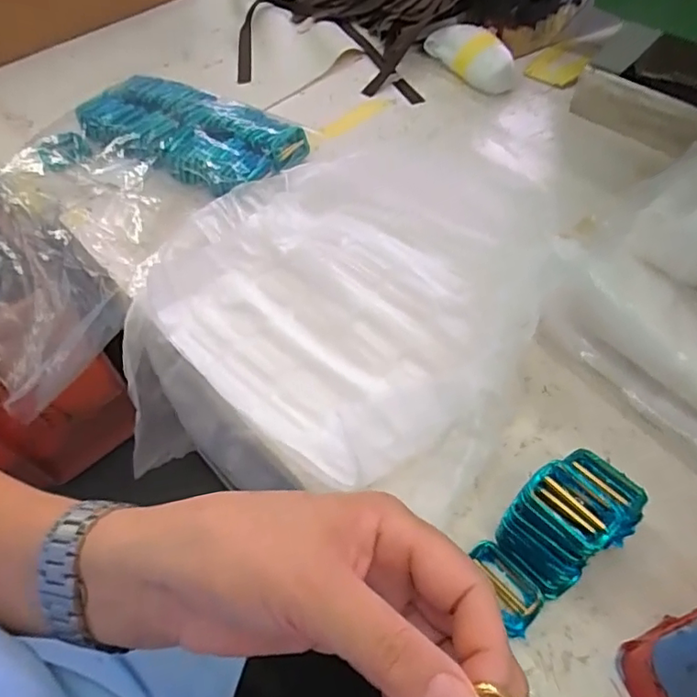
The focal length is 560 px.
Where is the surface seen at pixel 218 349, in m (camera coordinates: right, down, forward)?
(-0.095, 0.001, 0.411)

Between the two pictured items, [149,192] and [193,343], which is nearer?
[193,343]

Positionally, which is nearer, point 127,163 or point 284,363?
point 284,363

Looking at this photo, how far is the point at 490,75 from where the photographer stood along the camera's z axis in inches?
23.56

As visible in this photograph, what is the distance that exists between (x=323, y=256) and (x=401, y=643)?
0.993 ft

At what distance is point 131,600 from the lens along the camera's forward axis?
227mm

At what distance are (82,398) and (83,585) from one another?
98.9 cm

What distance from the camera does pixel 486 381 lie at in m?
0.348

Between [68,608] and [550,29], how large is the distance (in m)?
0.724

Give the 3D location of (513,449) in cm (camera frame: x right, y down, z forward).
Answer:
(10.6, 6.5, 36.3)

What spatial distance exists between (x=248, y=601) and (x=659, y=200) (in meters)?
0.338

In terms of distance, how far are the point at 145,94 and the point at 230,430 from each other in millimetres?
395

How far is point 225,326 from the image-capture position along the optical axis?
0.421 meters

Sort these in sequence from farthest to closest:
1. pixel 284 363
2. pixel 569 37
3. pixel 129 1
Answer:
pixel 129 1 → pixel 569 37 → pixel 284 363

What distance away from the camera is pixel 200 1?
78.9 cm

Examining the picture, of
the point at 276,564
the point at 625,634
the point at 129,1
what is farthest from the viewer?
the point at 129,1

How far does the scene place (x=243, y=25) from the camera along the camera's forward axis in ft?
2.346

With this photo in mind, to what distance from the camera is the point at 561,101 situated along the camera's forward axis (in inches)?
23.48

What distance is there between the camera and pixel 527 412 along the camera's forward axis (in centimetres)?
38.0

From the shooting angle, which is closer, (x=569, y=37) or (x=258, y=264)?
(x=258, y=264)

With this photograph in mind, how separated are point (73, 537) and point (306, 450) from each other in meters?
0.149

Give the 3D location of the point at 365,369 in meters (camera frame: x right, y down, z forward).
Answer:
(0.012, 0.015, 0.395)

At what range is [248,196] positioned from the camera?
0.497 m
